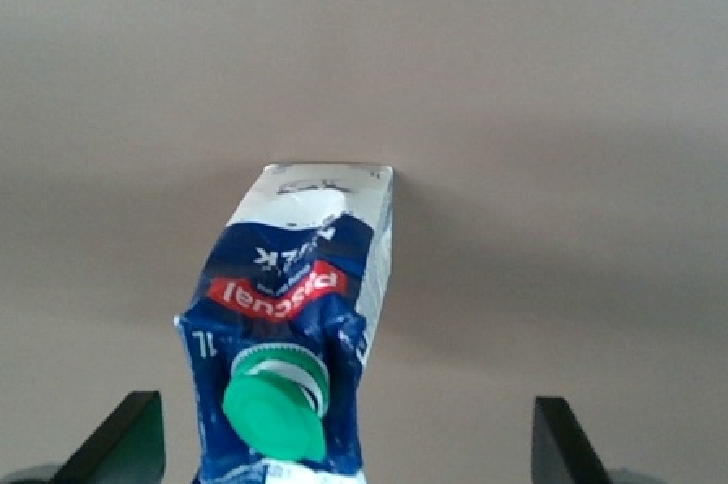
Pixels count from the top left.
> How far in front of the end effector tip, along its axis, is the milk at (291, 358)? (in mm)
About 25 millimeters
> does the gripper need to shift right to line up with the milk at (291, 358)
Nope
